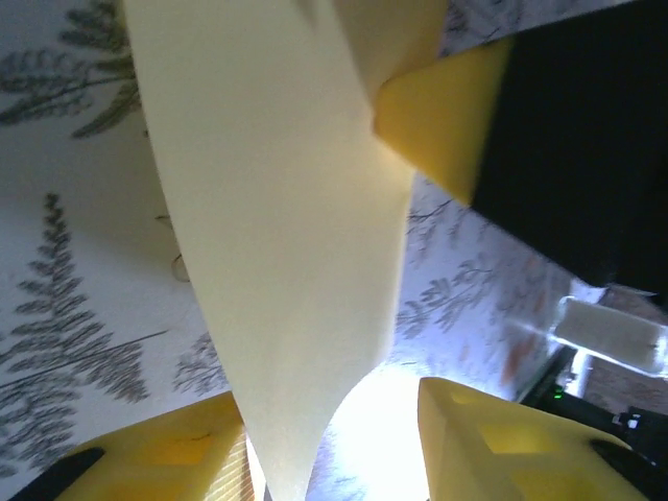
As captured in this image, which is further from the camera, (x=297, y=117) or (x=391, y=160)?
(x=391, y=160)

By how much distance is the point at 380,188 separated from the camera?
5.24 inches

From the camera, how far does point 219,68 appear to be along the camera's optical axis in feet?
0.28

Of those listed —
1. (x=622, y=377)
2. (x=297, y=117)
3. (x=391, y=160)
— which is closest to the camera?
(x=297, y=117)

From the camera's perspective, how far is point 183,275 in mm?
92

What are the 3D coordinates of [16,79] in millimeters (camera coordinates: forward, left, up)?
(62, 49, 26)

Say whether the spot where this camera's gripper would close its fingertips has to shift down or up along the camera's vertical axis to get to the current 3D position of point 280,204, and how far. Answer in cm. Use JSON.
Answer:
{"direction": "up", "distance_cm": 4.6}

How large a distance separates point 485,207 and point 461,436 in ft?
0.16

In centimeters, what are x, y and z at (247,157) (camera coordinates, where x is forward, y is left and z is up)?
(9.4, 2.1, 2.2)

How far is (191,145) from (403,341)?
0.13 metres

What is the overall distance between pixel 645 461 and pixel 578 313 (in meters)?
0.37

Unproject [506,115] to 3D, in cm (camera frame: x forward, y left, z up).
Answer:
(8.2, -3.4, 2.8)

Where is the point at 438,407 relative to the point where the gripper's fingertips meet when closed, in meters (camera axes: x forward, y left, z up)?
(-0.018, -0.017, 0.005)

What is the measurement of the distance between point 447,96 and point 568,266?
0.150ft

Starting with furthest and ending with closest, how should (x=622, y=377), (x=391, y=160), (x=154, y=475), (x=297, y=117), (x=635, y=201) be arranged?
(x=622, y=377) > (x=391, y=160) > (x=297, y=117) > (x=635, y=201) > (x=154, y=475)

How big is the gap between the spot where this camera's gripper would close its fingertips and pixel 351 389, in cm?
6.5

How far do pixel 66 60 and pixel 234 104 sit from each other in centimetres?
3.1

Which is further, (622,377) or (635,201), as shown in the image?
(622,377)

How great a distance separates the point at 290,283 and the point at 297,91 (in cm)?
5.1

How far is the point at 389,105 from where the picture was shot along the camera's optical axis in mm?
110

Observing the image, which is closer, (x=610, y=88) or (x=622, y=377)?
(x=610, y=88)

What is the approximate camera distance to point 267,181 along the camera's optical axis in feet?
0.33

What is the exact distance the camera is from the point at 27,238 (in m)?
0.07

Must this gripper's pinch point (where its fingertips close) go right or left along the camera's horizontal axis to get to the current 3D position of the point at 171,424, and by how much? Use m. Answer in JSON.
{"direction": "left", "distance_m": 0.032}

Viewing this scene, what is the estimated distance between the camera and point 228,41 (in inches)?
3.29

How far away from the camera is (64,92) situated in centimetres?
6.7

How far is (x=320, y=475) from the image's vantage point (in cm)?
15.9
